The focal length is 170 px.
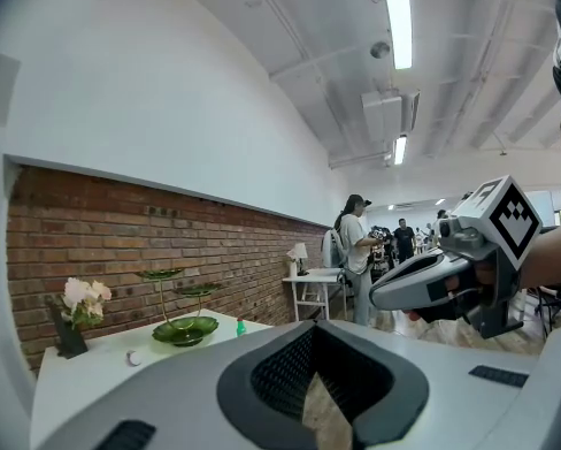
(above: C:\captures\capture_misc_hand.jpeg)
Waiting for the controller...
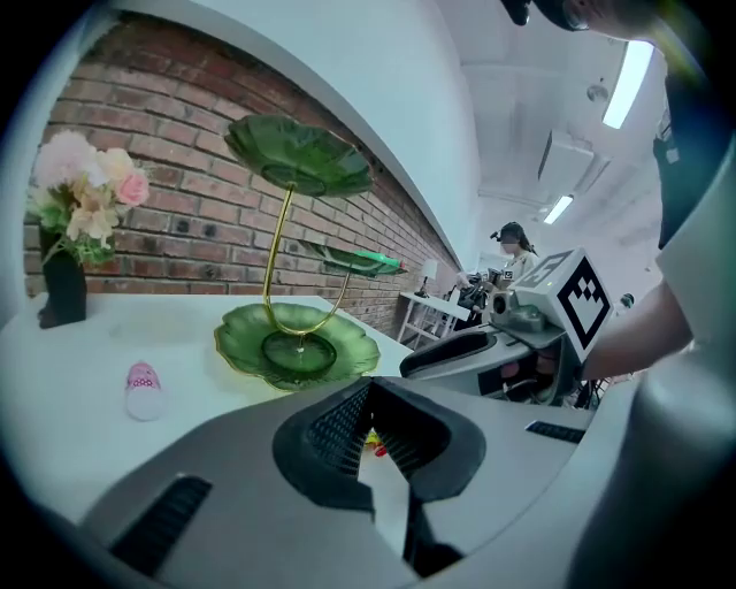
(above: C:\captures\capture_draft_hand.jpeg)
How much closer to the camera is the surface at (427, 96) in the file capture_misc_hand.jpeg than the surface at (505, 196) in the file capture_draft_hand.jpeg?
0.52 meters
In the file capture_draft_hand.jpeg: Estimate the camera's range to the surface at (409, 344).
roughly 2.28 meters
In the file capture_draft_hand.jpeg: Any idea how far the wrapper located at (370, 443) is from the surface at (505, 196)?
roughly 3.88 meters
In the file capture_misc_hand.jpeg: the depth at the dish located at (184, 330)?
roughly 0.58 meters
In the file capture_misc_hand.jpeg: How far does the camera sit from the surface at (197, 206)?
roughly 1.13 meters
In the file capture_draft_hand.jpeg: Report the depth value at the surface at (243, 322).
roughly 0.24 meters
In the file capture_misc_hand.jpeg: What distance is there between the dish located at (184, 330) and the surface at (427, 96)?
roughly 4.00 meters
